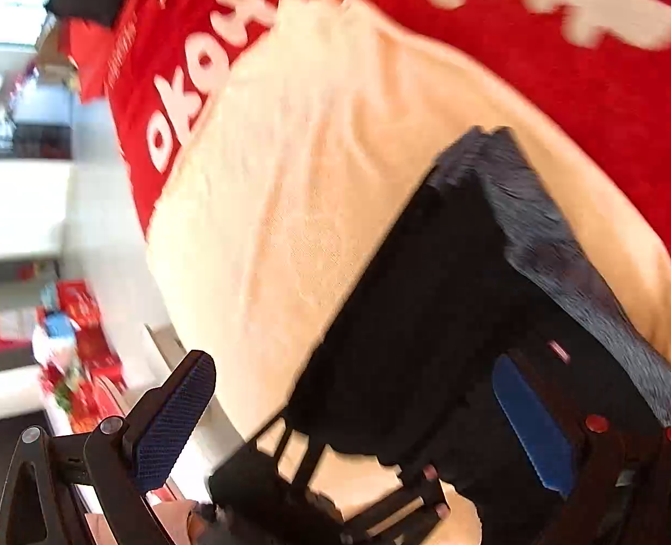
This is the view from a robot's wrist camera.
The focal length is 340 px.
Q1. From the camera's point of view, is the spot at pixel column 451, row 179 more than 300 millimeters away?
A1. No.

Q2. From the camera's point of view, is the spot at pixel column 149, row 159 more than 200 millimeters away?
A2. Yes.

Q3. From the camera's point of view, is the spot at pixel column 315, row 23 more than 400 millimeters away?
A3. No.

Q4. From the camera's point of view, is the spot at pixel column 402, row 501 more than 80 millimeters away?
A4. Yes.

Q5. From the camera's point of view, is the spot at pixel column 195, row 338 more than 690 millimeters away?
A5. No.

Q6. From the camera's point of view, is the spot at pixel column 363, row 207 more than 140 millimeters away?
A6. Yes.

